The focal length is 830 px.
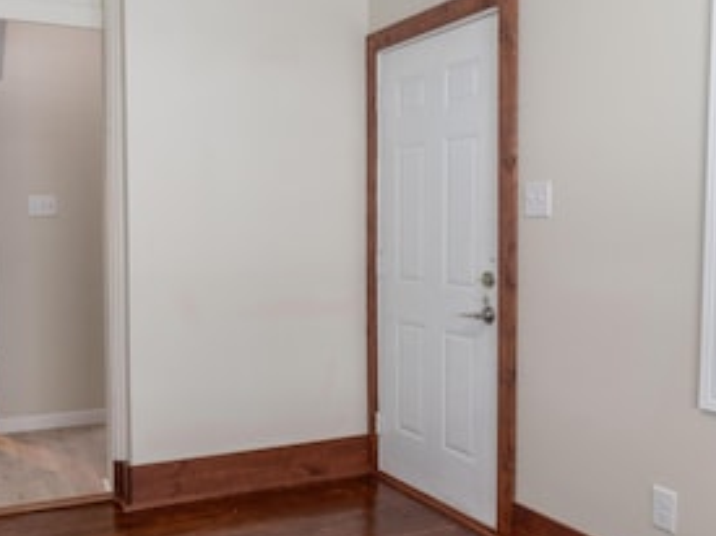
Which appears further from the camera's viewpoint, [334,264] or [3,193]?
[3,193]

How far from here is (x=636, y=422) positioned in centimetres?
268

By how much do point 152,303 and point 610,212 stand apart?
6.26ft

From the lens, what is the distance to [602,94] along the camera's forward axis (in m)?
2.80

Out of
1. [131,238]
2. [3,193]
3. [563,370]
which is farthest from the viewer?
[3,193]

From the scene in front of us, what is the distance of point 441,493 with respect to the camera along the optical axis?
361cm

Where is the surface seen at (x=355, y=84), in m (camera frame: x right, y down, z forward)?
(-0.03, -0.87, 4.06)

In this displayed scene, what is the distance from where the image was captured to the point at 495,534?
323cm

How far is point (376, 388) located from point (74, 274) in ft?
6.95

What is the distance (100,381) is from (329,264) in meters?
1.95

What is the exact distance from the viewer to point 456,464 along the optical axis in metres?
3.52

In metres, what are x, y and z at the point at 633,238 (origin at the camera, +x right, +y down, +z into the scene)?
(0.84, -0.09, 2.69)

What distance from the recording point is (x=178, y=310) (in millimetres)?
3627

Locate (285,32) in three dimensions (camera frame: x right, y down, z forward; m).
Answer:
(-0.35, -1.08, 3.88)

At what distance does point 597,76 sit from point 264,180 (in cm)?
159

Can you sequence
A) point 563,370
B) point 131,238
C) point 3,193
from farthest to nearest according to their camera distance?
point 3,193
point 131,238
point 563,370

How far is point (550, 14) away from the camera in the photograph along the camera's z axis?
3001mm

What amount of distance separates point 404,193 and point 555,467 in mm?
1437

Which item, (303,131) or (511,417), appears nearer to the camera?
(511,417)

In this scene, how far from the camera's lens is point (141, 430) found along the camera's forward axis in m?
3.53

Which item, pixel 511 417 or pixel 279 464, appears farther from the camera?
pixel 279 464

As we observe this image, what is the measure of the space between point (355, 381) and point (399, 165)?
42.2 inches

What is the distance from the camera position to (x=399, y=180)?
3881 mm
